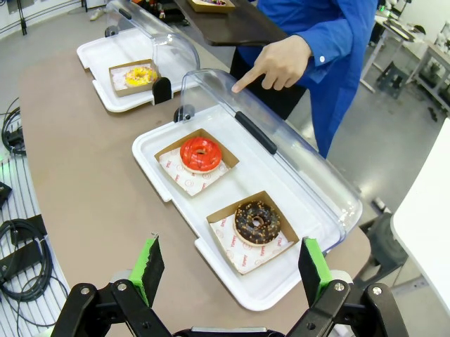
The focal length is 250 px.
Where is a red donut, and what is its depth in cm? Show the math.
Pixel: (200, 154)
Edge pixels: (180, 155), (221, 155)
Size in pixels = 221 - 180 = 41 px
Real size ≈ 9.0 cm
Distance = focal length × real size / size in pixels = 250 × 9.0 / 41 = 54.9 cm
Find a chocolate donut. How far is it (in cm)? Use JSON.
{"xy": [252, 212], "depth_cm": 49.5}
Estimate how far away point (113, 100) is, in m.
0.636
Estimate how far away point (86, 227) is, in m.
0.452
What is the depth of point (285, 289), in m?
0.425
